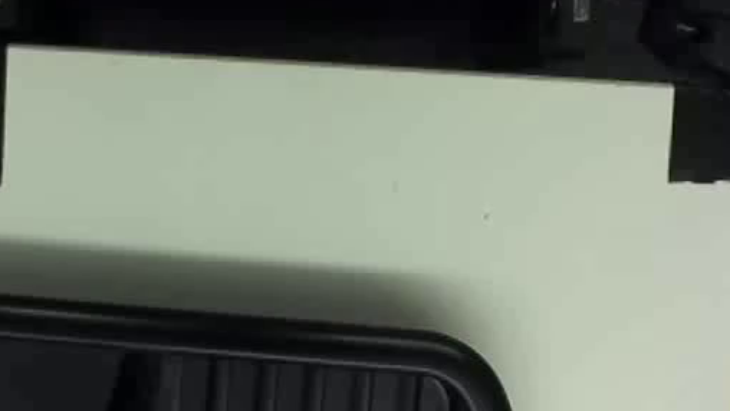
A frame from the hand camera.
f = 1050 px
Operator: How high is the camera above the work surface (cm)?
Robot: 38.2 cm.
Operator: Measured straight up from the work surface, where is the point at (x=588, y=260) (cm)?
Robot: 0.0 cm.
